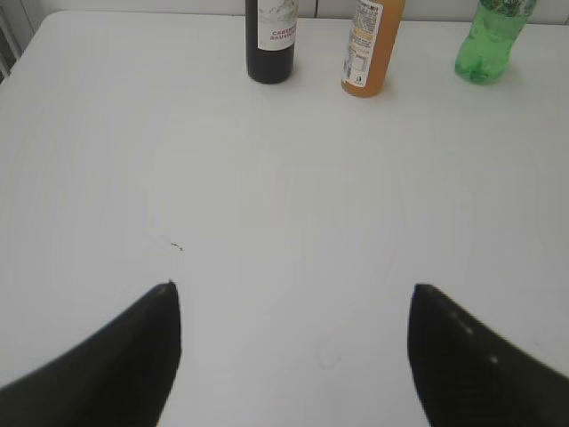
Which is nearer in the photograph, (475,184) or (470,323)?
(470,323)

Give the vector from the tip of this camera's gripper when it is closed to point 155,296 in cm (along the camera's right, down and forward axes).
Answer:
(-3.5, -0.9, -1.2)

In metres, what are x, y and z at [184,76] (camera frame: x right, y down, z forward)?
(-0.125, -0.150, 0.531)

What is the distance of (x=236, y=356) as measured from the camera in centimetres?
32.1

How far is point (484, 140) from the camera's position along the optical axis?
0.494 meters

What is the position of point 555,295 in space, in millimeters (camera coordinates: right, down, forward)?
(225, 80, 370)

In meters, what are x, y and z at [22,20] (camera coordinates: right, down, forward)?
(-0.371, -0.252, 0.616)

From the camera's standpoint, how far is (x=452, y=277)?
37.4 centimetres

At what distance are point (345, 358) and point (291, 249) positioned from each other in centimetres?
10.2

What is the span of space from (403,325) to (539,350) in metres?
0.104

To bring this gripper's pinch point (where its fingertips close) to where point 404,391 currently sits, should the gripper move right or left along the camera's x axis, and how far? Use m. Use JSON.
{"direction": "right", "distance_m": 0.081}

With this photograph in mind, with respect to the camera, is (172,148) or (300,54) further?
(300,54)

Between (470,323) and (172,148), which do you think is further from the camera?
(172,148)

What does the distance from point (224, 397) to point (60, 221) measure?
212 millimetres

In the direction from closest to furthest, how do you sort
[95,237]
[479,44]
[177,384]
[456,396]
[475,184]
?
[456,396] < [177,384] < [95,237] < [475,184] < [479,44]

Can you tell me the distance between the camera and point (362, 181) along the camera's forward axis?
0.440 meters

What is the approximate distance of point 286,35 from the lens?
49.1 centimetres

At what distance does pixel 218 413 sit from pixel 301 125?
30.5 centimetres

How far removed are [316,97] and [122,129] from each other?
0.736ft

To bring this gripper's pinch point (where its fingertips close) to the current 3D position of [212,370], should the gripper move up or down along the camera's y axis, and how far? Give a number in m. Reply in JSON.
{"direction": "down", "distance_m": 0.089}

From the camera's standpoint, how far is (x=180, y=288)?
35.3 centimetres

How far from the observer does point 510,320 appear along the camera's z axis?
1.153 feet

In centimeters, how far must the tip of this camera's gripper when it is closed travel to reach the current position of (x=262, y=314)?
23.1

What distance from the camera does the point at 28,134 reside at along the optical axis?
44.8cm

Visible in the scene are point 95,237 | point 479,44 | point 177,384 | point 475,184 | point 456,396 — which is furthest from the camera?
point 479,44

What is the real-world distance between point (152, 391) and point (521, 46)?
2.307ft

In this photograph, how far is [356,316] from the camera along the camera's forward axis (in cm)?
34.7
